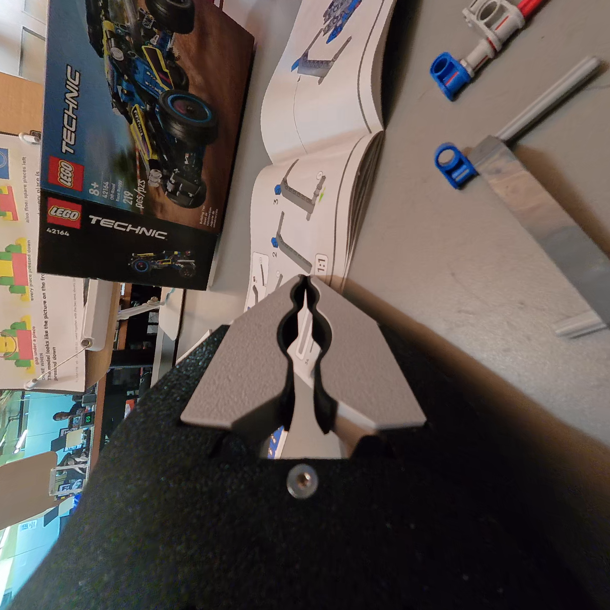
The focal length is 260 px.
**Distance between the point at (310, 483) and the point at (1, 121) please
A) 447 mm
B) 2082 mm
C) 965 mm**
A)

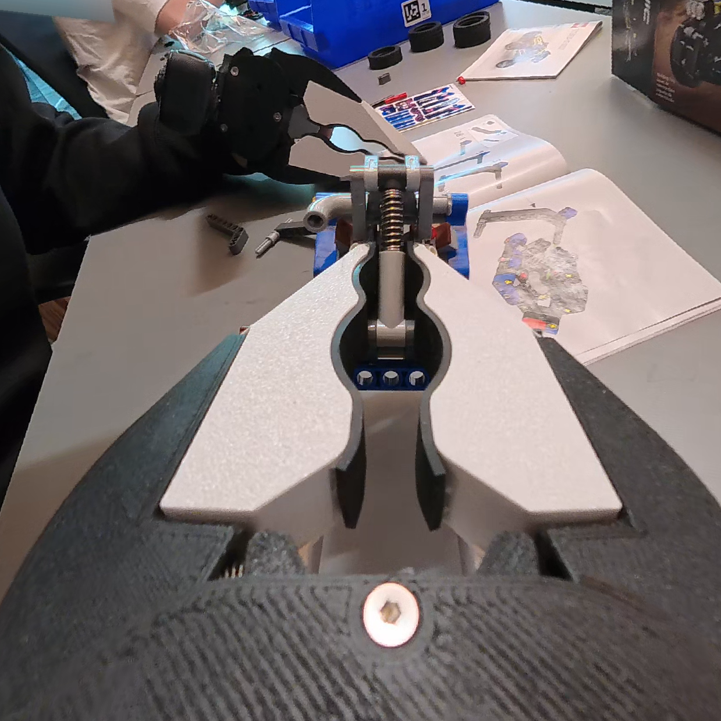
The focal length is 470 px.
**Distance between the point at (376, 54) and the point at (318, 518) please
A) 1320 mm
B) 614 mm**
B)

